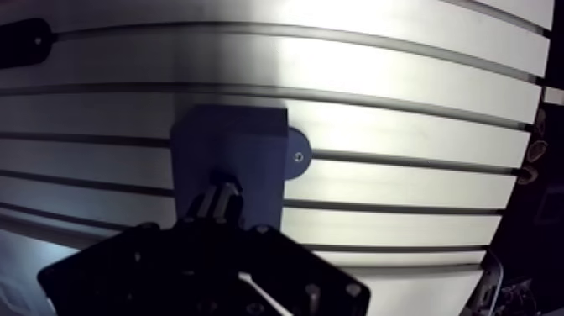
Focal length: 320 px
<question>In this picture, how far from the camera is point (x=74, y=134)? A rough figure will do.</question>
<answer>27 cm.</answer>
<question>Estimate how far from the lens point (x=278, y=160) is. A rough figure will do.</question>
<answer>20 cm.</answer>
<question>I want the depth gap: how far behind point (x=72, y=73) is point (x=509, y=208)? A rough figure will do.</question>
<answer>117 cm.</answer>
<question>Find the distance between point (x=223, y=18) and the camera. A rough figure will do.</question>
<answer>22 cm.</answer>
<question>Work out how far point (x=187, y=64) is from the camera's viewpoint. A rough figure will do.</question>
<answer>24 cm.</answer>
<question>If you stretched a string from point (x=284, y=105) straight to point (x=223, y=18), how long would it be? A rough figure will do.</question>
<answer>8 cm.</answer>
